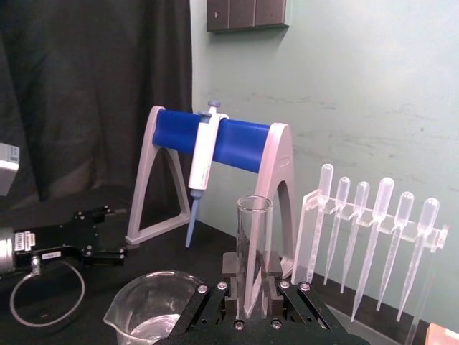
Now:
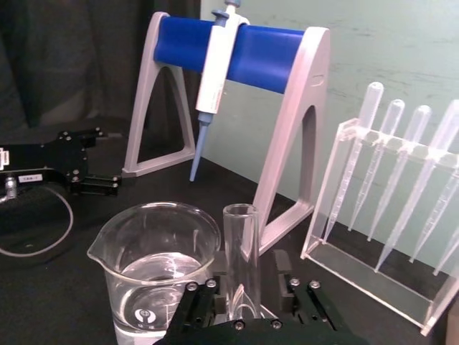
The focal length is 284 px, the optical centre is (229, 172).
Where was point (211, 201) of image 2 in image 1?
[207, 263]
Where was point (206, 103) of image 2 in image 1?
[197, 182]
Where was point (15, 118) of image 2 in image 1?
[28, 194]
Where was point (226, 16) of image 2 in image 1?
[210, 116]
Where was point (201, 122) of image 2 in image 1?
[193, 197]
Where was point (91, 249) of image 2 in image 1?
[106, 316]
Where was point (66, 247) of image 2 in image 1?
[77, 315]
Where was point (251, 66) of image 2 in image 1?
[231, 151]
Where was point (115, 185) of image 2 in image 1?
[122, 256]
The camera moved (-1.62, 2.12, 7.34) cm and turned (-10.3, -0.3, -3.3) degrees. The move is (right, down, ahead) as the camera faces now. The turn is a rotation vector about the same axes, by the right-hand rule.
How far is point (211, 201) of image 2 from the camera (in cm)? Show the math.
Match in image 1: (207, 263)
Lens distortion: small
With the camera's turn undone = (207, 263) rotated by (10.3, 0.3, 3.3) degrees = (206, 208)
Parallax in y = 208 − 201 = 7 px, too small to triangulate
Depth by eye ≈ 49.1 cm
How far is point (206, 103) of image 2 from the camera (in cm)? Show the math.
Match in image 1: (197, 182)
Lens distortion: small
With the camera's turn undone = (197, 182) rotated by (10.3, 0.3, 3.3) degrees = (199, 129)
Parallax in y = 129 − 103 = 26 px
Pixels from centre = 129 − 172 = -43 px
Depth = (focal length × move down − pixels from centre × move ahead) ÷ parallax = (284 × 2.12 − (-43) × 7.34) ÷ 26 = (602.08 − (-315.62)) ÷ 26 = 917.7 ÷ 26 = 35.3 cm
